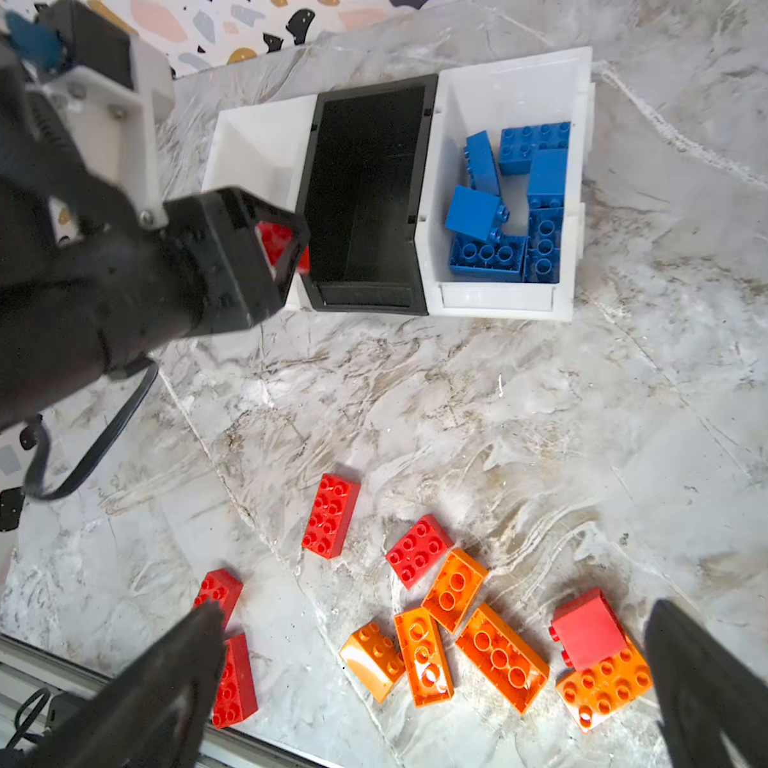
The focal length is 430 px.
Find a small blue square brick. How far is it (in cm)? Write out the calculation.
Position in the image: (476, 217)
Opposite edges: (450, 206), (502, 222)
Size in the image = √((502 - 450)² + (222 - 206)²) = 54 px
Actual size ≈ 4.5 cm
Distance = focal length · actual size / size in the image = 430 · 4.5 / 54 = 35.8 cm
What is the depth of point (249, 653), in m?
0.408
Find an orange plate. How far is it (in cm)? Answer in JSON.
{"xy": [429, 676], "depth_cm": 34.3}
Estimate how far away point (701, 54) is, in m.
0.365
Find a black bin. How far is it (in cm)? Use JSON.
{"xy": [365, 155], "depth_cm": 45.6}
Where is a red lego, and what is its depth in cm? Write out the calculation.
Position in the image: (425, 545)
Opposite edges: (396, 573), (440, 528)
Size in the image = √((440 - 396)² + (573 - 528)²) = 63 px
Actual size ≈ 5.1 cm
Distance = focal length · actual size / size in the image = 430 · 5.1 / 63 = 34.8 cm
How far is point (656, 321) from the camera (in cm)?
33.9
